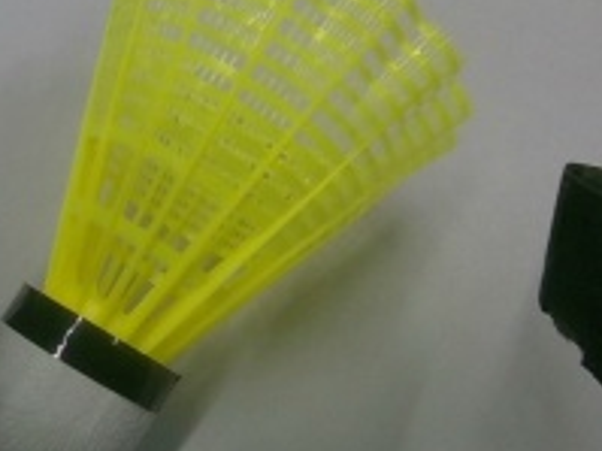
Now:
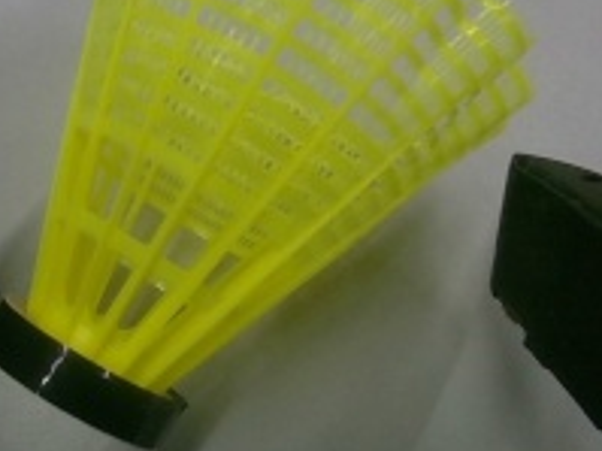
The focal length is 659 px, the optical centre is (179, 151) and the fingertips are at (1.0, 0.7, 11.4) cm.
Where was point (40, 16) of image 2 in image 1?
[57, 59]
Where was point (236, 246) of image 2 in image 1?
[220, 232]
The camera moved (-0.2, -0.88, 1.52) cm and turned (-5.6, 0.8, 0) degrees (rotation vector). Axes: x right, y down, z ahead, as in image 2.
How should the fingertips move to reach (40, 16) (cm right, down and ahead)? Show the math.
Match in image 1: (57, 59)
Lens distortion: small
Corrected for the turn = (57, 59) rotated by (5.6, -0.8, 0) degrees = (45, -8)
Parallax in y = -8 - 16 = -24 px
Pixels from centre = -8 - 151 = -159 px
Depth = (focal length * move down - pixels from centre * move ahead) / parallax = (659 * (-0.88) - (-159) * 1.52) / (-24) = (-579.92 - (-241.68)) / (-24) = -338.24 / (-24) = 14.1 cm
Right of the camera = (x - centre x) * depth / focal length = (40 - 179) * 14.1 / 659 = -3.0 cm
Down from the camera = (y - centre y) * depth / focal length = (16 - 151) * 14.1 / 659 = -2.9 cm
Offset = (right, down, depth) - fingertips = (-3.0, -2.9, 14.1) - (1.0, 0.7, 11.4) = (-4.0, -3.6, 2.7) cm
If I closed now, would that point be between the fingertips? no
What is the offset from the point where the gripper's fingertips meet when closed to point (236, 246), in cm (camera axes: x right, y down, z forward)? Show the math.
Match in image 1: (220, 232)
Lens distortion: small
Corrected for the turn = (220, 232) rotated by (5.6, -0.8, 0) degrees = (211, 167)
Parallax in y = 167 - 246 = -79 px
Pixels from centre = 167 - 151 = 16 px
Depth = (focal length * move down - pixels from centre * move ahead) / parallax = (659 * (-0.88) - 16 * 1.52) / (-79) = (-579.92 - 24.32) / (-79) = -604.24 / (-79) = 7.6 cm
Right of the camera = (x - centre x) * depth / focal length = (236 - 179) * 7.6 / 659 = 0.7 cm
Down from the camera = (y - centre y) * depth / focal length = (246 - 151) * 7.6 / 659 = 1.1 cm
Offset = (right, down, depth) - fingertips = (0.7, 1.1, 7.6) - (1.0, 0.7, 11.4) = (-0.3, 0.4, -3.8) cm
If I closed now, would that point be between the fingertips? maybe
